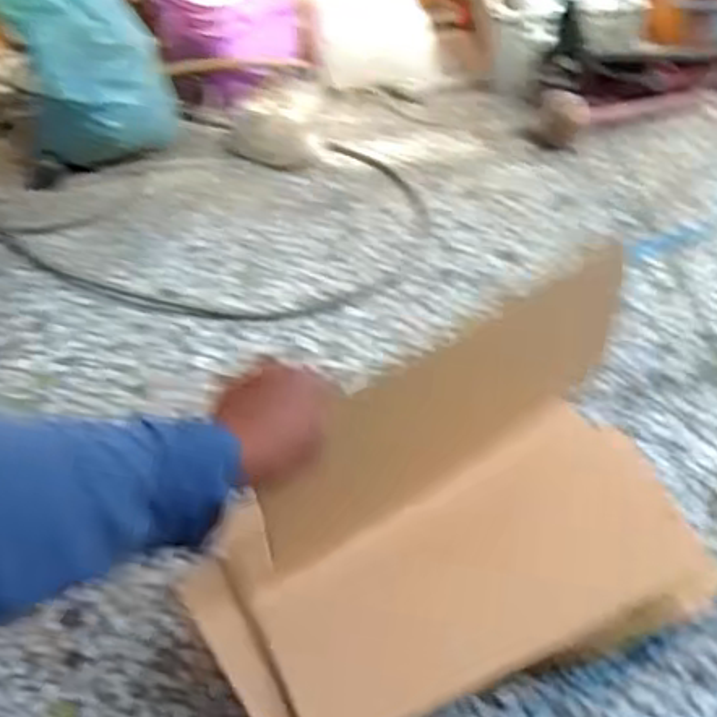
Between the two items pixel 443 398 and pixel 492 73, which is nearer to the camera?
pixel 443 398

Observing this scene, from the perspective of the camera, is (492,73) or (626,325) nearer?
(626,325)

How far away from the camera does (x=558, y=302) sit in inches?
33.81

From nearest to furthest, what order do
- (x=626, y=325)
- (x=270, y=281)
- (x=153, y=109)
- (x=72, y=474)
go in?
(x=72, y=474), (x=626, y=325), (x=270, y=281), (x=153, y=109)

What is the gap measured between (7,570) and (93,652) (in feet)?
1.700

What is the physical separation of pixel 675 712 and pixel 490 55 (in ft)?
3.460

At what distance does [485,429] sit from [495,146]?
69.3 cm

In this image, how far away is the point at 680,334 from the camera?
1.190m

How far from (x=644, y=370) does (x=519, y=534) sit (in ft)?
1.101

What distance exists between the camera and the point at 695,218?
132.8 centimetres

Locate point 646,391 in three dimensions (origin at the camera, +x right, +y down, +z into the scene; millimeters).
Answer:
(327, 38, 1136)

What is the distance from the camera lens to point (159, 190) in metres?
1.497

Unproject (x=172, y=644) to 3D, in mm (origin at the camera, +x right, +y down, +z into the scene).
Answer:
(-172, 266, 982)

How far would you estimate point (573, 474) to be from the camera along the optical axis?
0.896 metres

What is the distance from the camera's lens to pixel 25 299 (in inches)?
53.45

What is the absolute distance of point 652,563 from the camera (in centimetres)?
87.2

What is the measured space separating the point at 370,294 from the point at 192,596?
52.0 cm

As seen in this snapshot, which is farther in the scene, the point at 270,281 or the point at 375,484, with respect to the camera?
the point at 270,281

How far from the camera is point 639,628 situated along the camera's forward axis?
87.5cm

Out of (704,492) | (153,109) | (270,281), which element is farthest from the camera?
(153,109)

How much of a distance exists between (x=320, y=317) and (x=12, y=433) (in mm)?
778

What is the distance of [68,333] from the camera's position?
1305 mm

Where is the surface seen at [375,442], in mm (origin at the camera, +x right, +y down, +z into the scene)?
(16, 77, 947)
